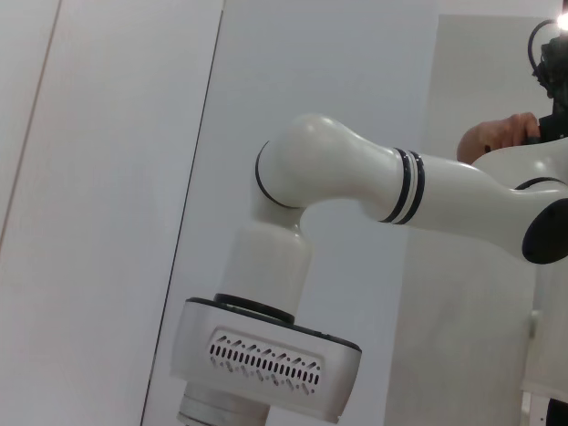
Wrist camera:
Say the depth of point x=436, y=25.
Looks like 100.7 cm.
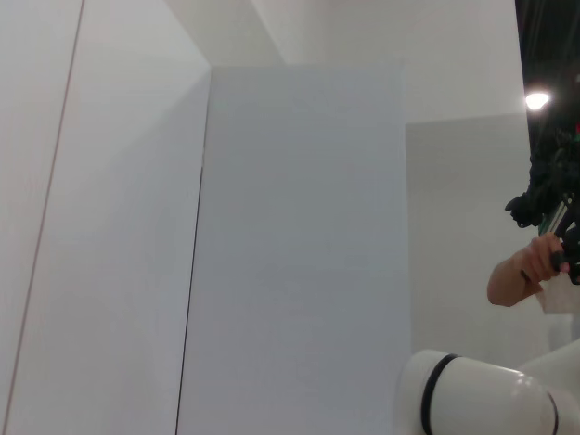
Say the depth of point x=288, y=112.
Looks like 114.3 cm.
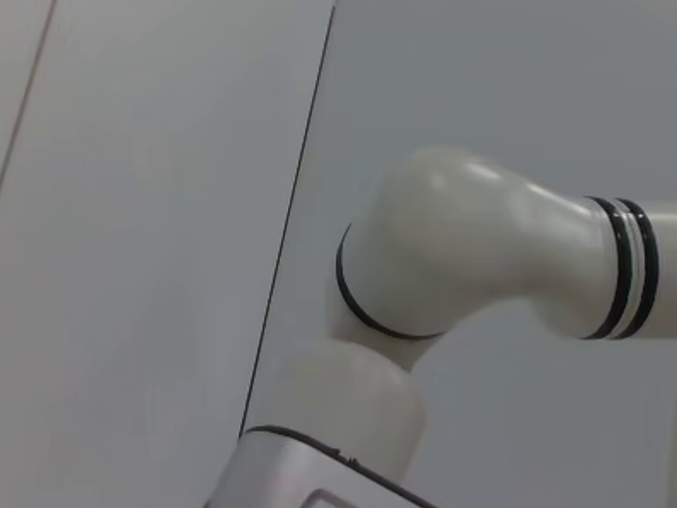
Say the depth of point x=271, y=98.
Looks like 102.6 cm.
